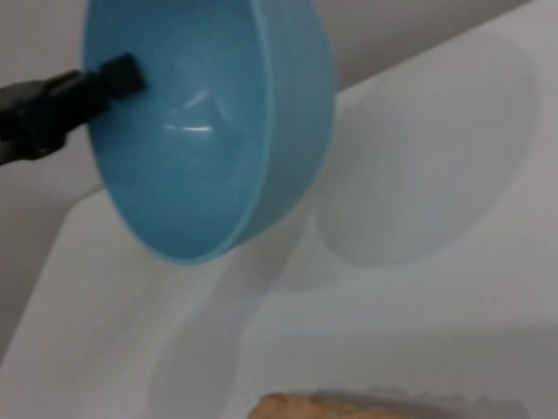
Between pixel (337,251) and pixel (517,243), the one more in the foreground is pixel (517,243).
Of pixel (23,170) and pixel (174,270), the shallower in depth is pixel (174,270).
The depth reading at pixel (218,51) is 13.2 in.
